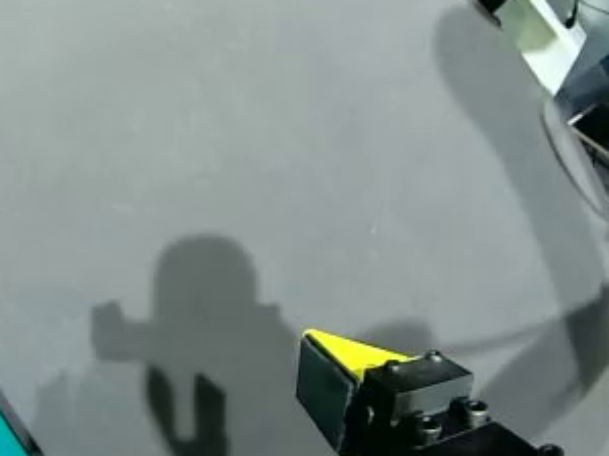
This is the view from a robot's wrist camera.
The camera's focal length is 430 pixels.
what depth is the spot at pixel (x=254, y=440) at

about 28.6 centimetres

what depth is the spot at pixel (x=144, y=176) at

about 29.3 centimetres

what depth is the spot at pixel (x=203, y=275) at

about 29.5 centimetres

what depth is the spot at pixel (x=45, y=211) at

about 26.6 centimetres

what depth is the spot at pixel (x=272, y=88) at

about 33.5 centimetres

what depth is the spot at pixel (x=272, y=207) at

about 31.8 centimetres

